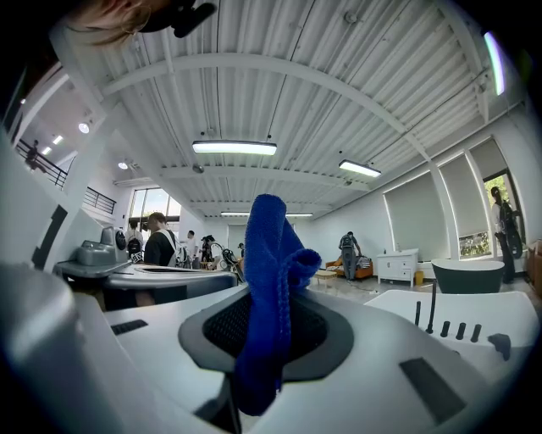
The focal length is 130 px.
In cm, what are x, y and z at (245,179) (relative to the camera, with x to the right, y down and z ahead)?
(-54.5, -111.7, 303.3)

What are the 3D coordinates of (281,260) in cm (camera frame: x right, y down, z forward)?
(1.1, 2.8, 9.8)

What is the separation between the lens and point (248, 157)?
2266 millimetres

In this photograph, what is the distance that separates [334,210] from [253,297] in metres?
5.477

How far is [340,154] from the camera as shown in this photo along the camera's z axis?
217.1cm

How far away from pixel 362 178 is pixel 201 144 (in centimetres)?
381.3

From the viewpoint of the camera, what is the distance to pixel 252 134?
1755mm

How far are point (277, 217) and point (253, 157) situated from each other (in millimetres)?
2543

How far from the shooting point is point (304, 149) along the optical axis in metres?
2.099

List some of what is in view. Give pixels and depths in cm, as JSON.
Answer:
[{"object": "blue cloth", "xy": [268, 296], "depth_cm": 8.2}]

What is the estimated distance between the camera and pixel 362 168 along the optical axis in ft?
6.632

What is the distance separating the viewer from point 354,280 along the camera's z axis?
3355 mm

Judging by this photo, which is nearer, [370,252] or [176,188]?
[176,188]

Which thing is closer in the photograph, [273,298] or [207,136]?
[273,298]

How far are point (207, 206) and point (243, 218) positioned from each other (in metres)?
1.504

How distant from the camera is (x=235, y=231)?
4.923 meters

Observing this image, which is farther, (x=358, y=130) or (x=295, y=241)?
(x=358, y=130)

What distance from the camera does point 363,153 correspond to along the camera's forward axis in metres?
2.061
